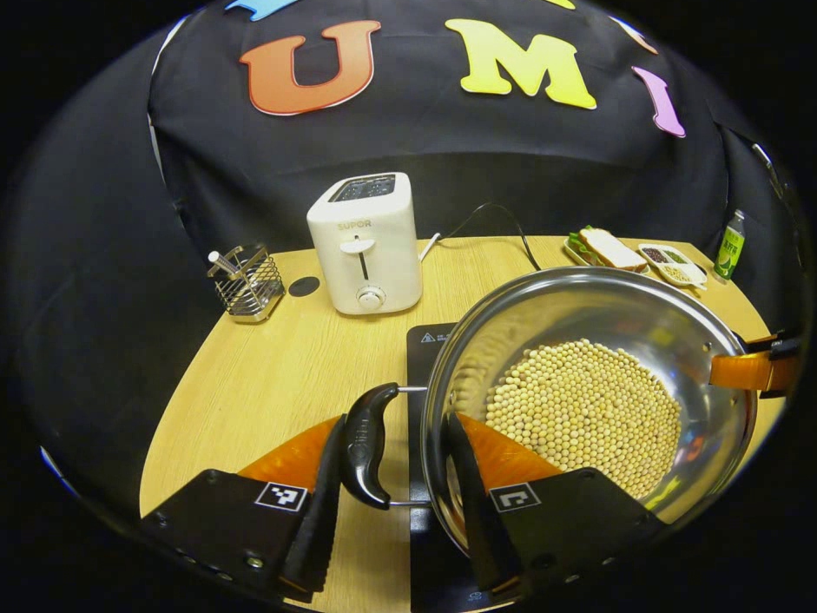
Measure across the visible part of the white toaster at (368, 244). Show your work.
Real size ≈ 11.3 cm
Edges: (316, 251), (416, 238)
Size in the image = √((416 - 316)² + (251 - 238)²) = 101 px
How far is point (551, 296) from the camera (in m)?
0.186
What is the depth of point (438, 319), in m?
0.344
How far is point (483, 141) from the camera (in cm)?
46.0
